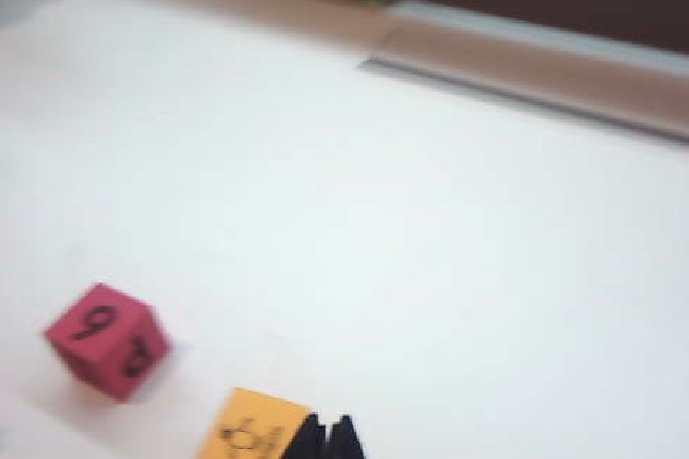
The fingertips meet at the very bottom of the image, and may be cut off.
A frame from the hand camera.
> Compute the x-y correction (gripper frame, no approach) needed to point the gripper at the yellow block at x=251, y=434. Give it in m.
0.07 to the left; 0.23 down
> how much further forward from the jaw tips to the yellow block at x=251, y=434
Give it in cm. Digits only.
18
